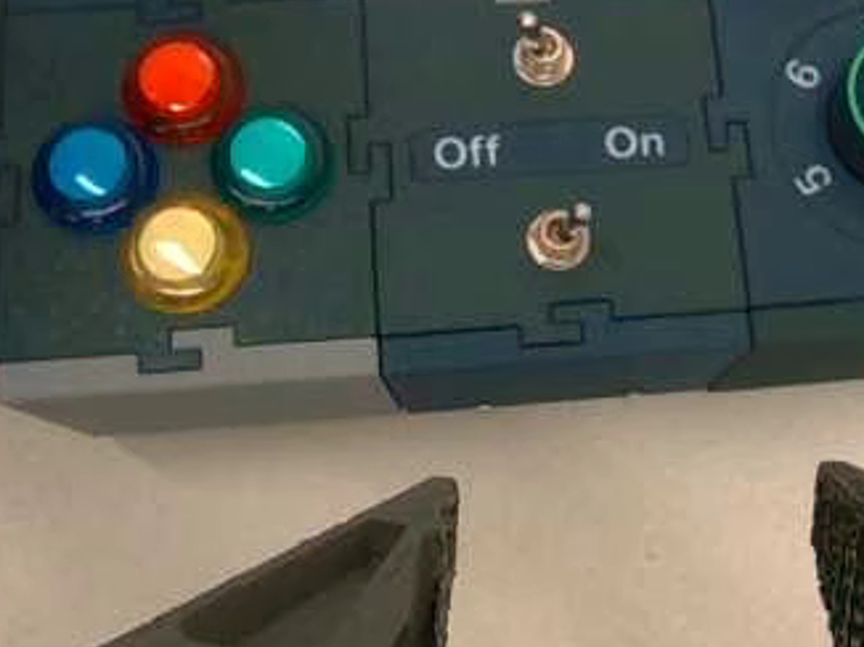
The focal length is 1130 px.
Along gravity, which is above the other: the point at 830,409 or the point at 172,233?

The point at 172,233

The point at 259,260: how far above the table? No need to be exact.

9 cm

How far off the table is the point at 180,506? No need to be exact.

0 cm

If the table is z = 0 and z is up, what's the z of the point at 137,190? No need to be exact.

9 cm

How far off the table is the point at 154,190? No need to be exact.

9 cm

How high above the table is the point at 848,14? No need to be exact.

8 cm

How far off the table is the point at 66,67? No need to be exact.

9 cm

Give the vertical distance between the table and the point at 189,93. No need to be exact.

9 cm

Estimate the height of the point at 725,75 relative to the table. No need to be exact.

8 cm

